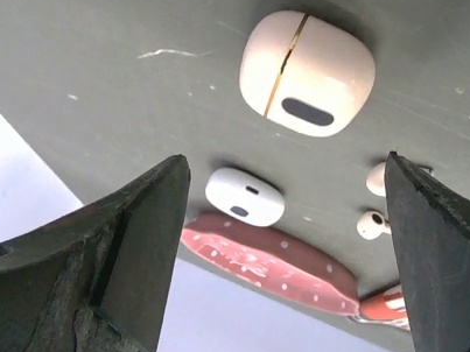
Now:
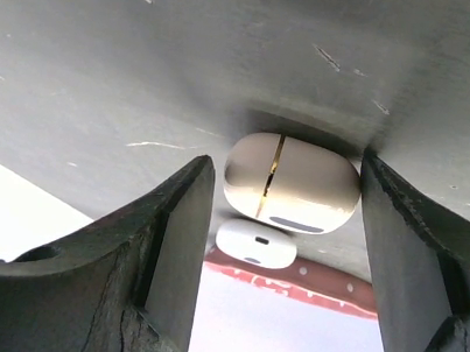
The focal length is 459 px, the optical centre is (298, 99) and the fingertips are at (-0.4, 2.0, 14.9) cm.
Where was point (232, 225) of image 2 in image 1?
[223, 174]
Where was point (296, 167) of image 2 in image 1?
[317, 39]
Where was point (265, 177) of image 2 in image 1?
[283, 55]
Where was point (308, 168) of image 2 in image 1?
[328, 42]
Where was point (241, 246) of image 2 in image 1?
[231, 196]
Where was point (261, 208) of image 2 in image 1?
[276, 88]
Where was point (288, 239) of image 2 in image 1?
[278, 194]
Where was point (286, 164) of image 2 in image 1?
[307, 35]
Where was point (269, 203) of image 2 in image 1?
[285, 80]
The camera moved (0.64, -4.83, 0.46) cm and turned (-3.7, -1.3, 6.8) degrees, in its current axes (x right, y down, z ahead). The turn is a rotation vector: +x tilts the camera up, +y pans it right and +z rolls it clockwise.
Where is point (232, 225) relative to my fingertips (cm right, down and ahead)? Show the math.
Match in image 1: (223, 174)
Lens distortion: small
Without the rotation = (223, 174) rotated by (3.7, 1.3, -6.8) degrees = (242, 151)
Shift in y = 151 − 225 = -74 px
Pixels from centre = 151 − 99 = 52 px
Depth = (focal length × move down − pixels from centre × move ahead) ÷ shift = (459 × (-4.83) − 52 × 0.46) ÷ (-74) = (-2216.97 − 23.92) ÷ (-74) = -2240.89 ÷ (-74) = 30.3 cm
Right of the camera = (x − centre x) × depth ÷ focal length = (232 − 298) × 30.3 ÷ 459 = -4.4 cm
Down from the camera = (y − centre y) × depth ÷ focal length = (225 − 99) × 30.3 ÷ 459 = 8.3 cm
Offset = (right, down, depth) − fingertips = (-4.4, 8.3, 30.3) − (-0.4, 2.0, 14.9) = (-4.0, 6.3, 15.4) cm
Between the fingers? no
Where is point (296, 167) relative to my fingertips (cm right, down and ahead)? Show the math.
Match in image 1: (317, 39)
Lens distortion: small
Without the rotation = (317, 39) rotated by (3.7, 1.3, -6.8) degrees = (319, 6)
Shift in y = 6 − 167 = -161 px
Pixels from centre = 6 − 99 = -93 px
Depth = (focal length × move down − pixels from centre × move ahead) ÷ shift = (459 × (-4.83) − (-93) × 0.46) ÷ (-161) = (-2216.97 − (-42.78)) ÷ (-161) = -2174.19 ÷ (-161) = 13.5 cm
Right of the camera = (x − centre x) × depth ÷ focal length = (296 − 298) × 13.5 ÷ 459 = -0.1 cm
Down from the camera = (y − centre y) × depth ÷ focal length = (167 − 99) × 13.5 ÷ 459 = 2.0 cm
Offset = (right, down, depth) − fingertips = (-0.1, 2.0, 13.5) − (-0.4, 2.0, 14.9) = (0.3, 0.0, -1.4) cm
Between the fingers? maybe
